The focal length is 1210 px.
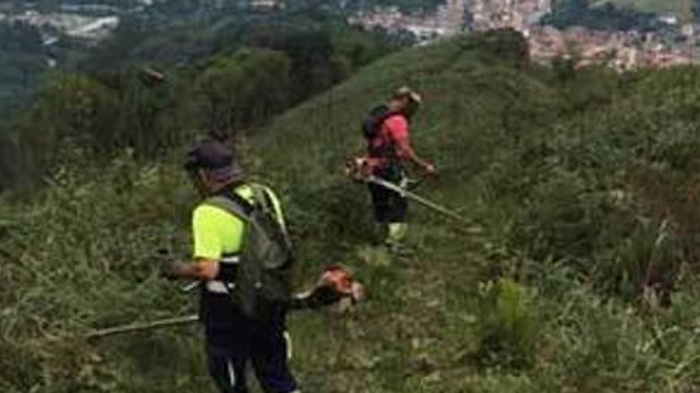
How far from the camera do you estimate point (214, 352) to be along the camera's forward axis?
270 inches

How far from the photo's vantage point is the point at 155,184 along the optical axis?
1227 cm

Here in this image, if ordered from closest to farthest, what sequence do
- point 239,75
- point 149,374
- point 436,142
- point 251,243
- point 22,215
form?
point 251,243 → point 149,374 → point 22,215 → point 436,142 → point 239,75

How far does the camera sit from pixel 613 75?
73.6 ft

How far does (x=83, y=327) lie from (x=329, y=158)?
25.7 ft

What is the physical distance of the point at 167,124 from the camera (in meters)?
28.8

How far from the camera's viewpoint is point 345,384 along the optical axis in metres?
8.14

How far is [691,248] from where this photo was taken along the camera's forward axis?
980 cm

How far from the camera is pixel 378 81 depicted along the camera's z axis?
154 feet

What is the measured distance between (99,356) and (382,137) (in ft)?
18.3

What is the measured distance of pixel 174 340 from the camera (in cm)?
817

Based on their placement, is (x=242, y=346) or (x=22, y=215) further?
(x=22, y=215)

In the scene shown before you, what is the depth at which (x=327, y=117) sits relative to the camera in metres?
31.0

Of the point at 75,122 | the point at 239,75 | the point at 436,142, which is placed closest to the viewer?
the point at 436,142

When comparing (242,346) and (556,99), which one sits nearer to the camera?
(242,346)

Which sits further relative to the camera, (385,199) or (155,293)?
(385,199)

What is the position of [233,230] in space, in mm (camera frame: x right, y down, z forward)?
(-634, 184, 6583)

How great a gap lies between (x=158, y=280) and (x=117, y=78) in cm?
5917

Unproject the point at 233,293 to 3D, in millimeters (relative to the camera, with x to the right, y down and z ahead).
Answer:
(-640, 534, 6631)

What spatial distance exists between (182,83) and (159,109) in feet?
31.6

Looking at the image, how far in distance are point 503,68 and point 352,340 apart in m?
33.2

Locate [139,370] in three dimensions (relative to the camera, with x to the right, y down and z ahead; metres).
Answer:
(-1.36, 1.12, 7.74)

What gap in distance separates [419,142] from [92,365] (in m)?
11.7
